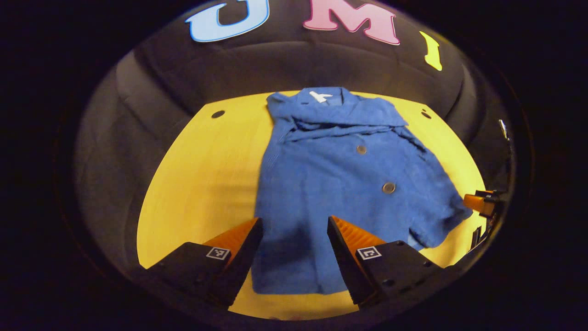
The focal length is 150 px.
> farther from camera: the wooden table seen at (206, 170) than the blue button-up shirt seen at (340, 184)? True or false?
True.
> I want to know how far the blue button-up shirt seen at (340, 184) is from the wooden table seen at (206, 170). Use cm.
Straight line: 27.7 cm.
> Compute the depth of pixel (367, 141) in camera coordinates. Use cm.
Around 30.5 cm.
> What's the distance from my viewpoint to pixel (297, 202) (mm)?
It's roughly 217 mm from the lens.
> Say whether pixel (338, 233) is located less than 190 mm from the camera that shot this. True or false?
True.
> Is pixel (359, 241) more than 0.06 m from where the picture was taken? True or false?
True.
